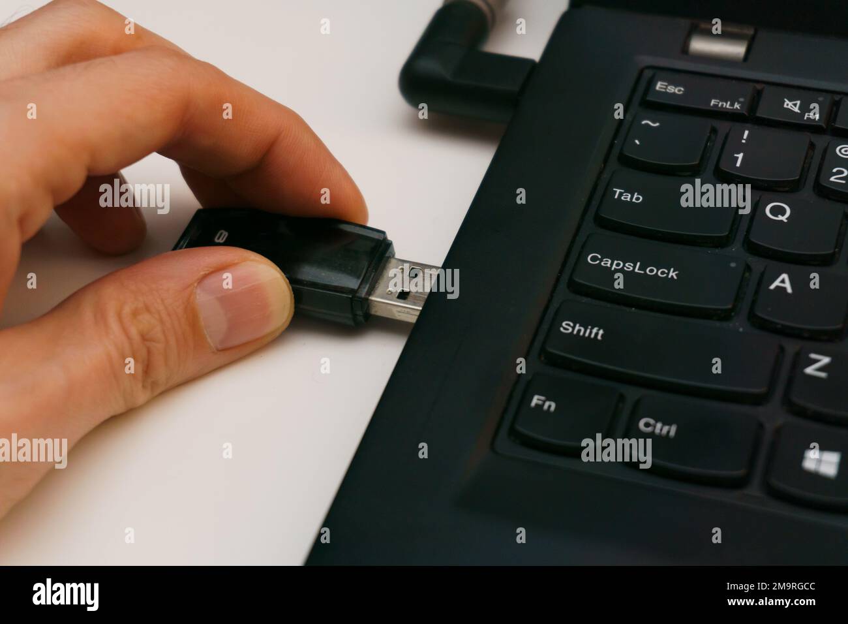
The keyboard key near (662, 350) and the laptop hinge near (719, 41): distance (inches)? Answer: 3.2
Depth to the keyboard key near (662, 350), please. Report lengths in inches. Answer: 8.0
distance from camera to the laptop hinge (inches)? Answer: 9.9
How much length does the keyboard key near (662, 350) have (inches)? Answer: 1.4
